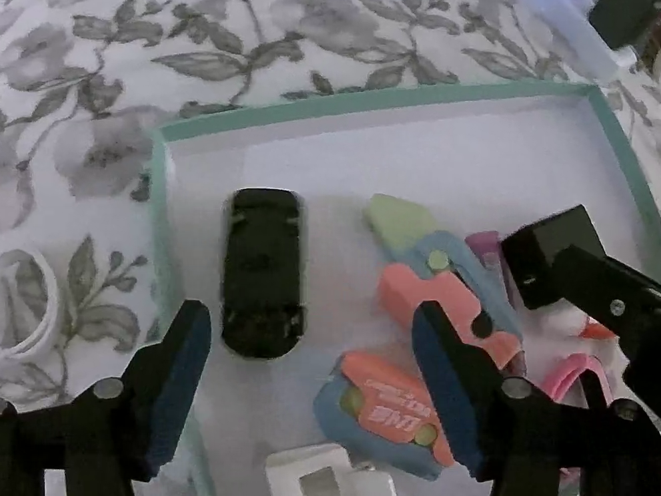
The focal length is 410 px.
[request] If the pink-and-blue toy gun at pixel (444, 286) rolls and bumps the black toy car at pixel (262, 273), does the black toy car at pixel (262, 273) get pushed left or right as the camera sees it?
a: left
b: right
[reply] a
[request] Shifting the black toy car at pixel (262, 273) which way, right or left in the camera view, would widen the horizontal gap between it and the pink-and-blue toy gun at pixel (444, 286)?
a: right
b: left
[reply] b
